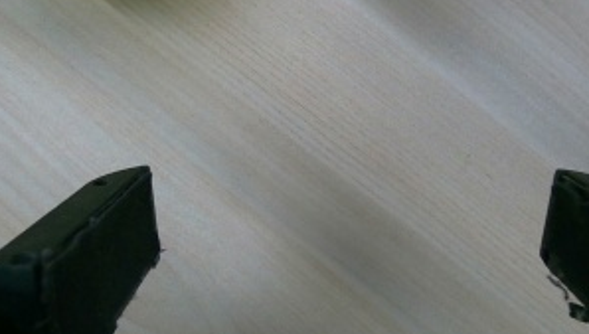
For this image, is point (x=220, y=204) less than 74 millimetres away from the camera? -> No.
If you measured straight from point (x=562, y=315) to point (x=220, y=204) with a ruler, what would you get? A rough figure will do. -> Close to 131 millimetres.
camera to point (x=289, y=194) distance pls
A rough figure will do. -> Close to 158 millimetres.
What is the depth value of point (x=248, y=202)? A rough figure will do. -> That's 158 millimetres.
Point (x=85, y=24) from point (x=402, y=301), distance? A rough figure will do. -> Estimated: 155 millimetres.
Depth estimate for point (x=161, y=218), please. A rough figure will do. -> Around 160 millimetres.
